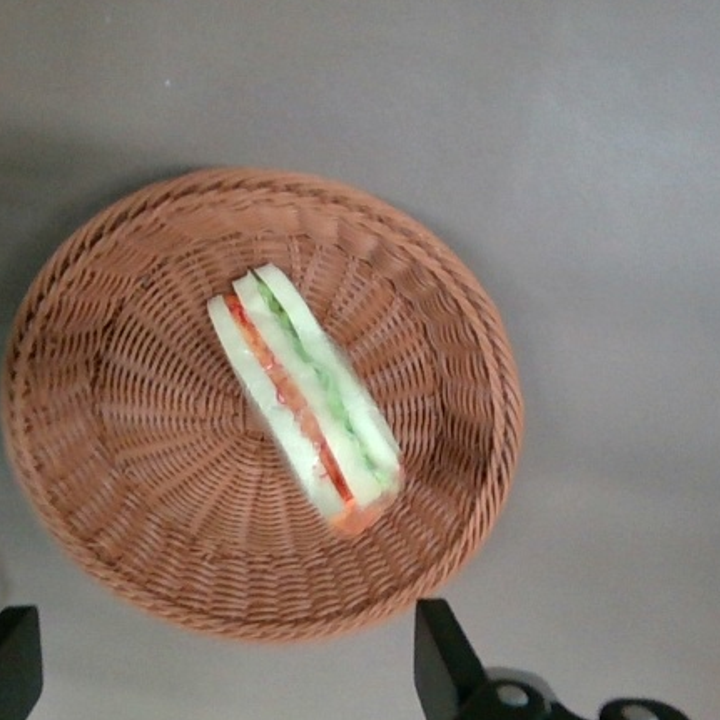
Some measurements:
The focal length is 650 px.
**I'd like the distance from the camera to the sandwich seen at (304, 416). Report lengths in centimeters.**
31 centimeters.

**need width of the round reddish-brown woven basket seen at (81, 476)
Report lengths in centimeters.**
29 centimeters.

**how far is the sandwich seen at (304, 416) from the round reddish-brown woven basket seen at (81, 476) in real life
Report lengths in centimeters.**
17 centimeters.

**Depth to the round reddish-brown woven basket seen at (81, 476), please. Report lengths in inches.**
16 inches.

